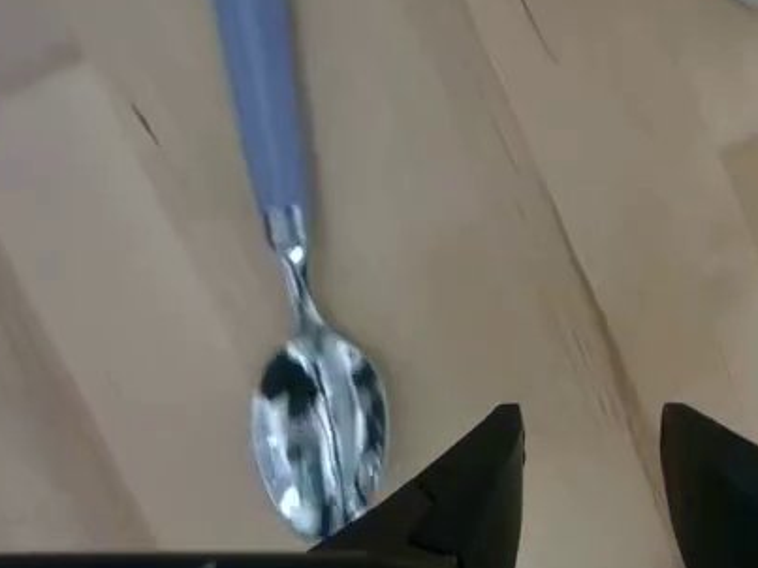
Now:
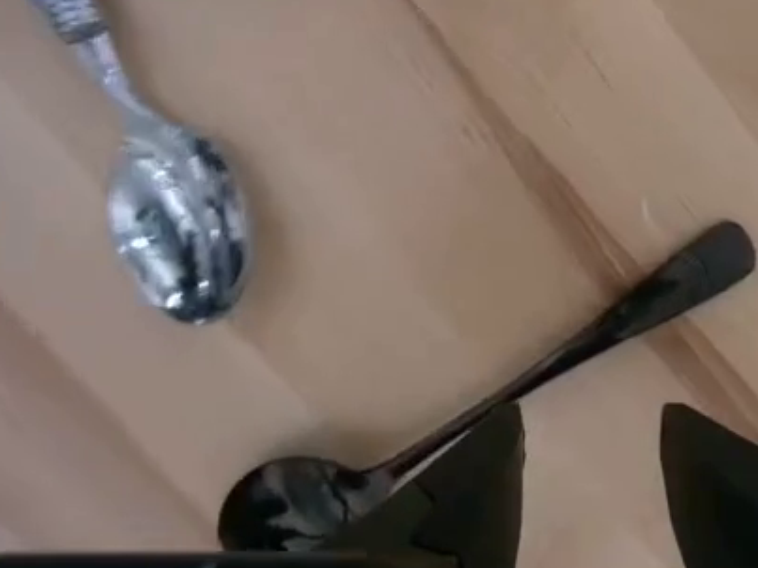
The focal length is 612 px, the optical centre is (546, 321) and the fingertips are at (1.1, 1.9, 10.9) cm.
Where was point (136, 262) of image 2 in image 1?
[271, 467]
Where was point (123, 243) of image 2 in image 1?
[258, 439]
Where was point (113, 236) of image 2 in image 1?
[251, 431]
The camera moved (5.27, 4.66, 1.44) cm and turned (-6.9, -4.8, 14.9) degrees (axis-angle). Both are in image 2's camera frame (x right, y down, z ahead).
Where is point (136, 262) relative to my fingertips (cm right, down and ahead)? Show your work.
In image 1: (271, 467)
Lens distortion: small
With the camera's turn undone = (271, 467) rotated by (6.9, 4.8, -14.9) degrees = (371, 444)
Parallax in x = 371 - 136 = 235 px
Pixels from centre = 371 - 546 = -175 px
Depth = (focal length * move right - pixels from centre * move ahead) / parallax = (612 * 5.27 - (-175) * 1.44) / 235 = (3225.24 - (-252)) / 235 = 3477.24 / 235 = 14.8 cm
Right of the camera = (x - centre x) * depth / focal length = (136 - 546) * 14.8 / 612 = -9.9 cm
Down from the camera = (y - centre y) * depth / focal length = (262 - 321) * 14.8 / 612 = -1.4 cm
Offset = (right, down, depth) - fingertips = (-9.9, -1.4, 14.8) - (1.1, 1.9, 10.9) = (-11.0, -3.3, 3.9) cm
If I closed now, would that point be between the fingertips? no
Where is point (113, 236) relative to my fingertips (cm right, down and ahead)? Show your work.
In image 1: (251, 431)
Lens distortion: small
With the camera's turn undone = (251, 431) rotated by (6.9, 4.8, -14.9) degrees = (343, 416)
Parallax in x = 343 - 113 = 230 px
Pixels from centre = 343 - 546 = -203 px
Depth = (focal length * move right - pixels from centre * move ahead) / parallax = (612 * 5.27 - (-203) * 1.44) / 230 = (3225.24 - (-292.32)) / 230 = 3517.56 / 230 = 15.3 cm
Right of the camera: about -11.0 cm
Down from the camera: about -2.2 cm
Offset = (right, down, depth) - fingertips = (-11.0, -2.2, 15.3) - (1.1, 1.9, 10.9) = (-12.1, -4.1, 4.4) cm
If I closed now, would that point be between the fingertips? no
